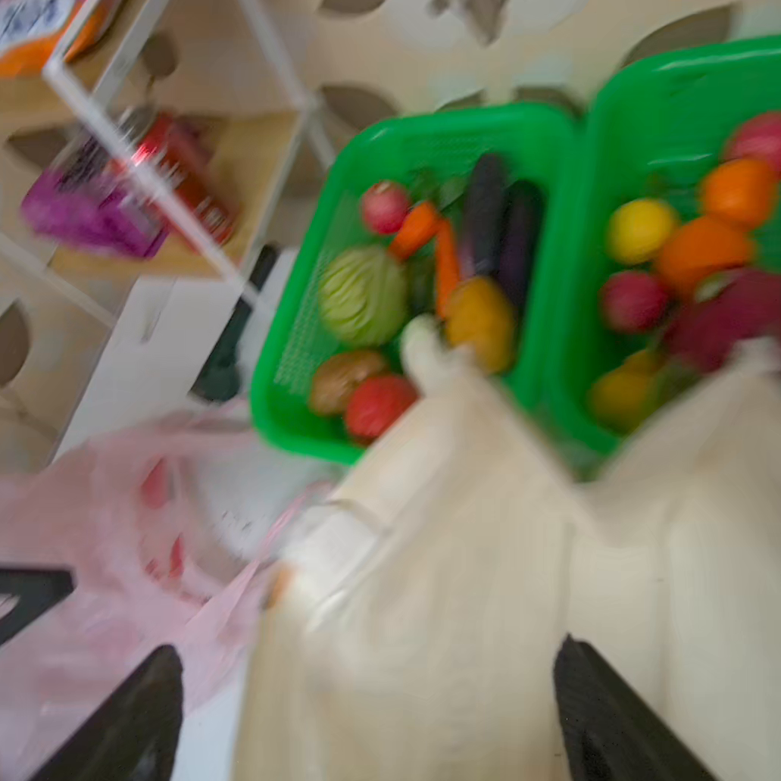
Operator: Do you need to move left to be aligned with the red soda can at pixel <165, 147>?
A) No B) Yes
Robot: B
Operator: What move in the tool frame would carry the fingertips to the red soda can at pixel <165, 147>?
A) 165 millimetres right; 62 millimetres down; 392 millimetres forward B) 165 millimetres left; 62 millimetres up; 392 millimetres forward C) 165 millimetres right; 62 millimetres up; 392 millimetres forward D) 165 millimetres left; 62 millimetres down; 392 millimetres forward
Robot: B
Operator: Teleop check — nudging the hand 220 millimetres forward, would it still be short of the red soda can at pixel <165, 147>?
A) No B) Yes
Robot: B
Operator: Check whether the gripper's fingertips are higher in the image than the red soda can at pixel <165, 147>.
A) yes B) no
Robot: B
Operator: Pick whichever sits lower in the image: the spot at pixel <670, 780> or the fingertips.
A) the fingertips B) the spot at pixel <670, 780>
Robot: B
